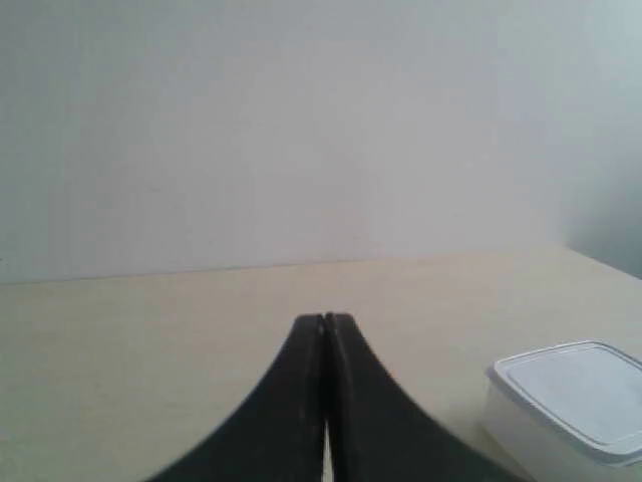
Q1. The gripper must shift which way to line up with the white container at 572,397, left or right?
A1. right

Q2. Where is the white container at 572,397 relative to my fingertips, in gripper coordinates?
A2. 21.8 cm to the right; 22.5 cm down; 25.1 cm forward

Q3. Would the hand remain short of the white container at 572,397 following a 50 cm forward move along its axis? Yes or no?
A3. no

